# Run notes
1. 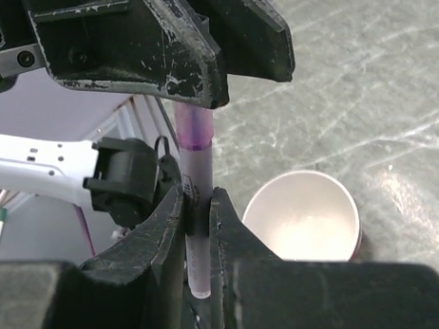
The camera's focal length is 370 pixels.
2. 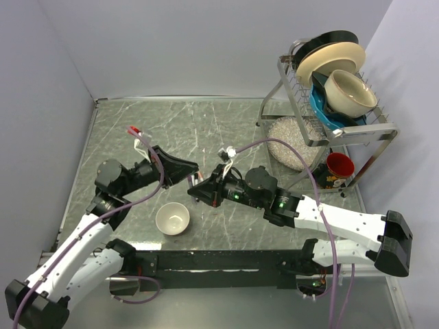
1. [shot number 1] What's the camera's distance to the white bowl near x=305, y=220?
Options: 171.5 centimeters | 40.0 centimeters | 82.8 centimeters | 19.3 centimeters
40.0 centimeters
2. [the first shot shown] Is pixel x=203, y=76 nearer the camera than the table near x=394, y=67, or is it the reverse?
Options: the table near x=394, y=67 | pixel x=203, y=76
pixel x=203, y=76
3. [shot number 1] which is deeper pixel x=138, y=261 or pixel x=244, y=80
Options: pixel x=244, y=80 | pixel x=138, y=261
pixel x=244, y=80
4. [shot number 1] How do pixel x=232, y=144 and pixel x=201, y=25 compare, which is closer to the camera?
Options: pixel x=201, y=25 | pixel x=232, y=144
pixel x=201, y=25
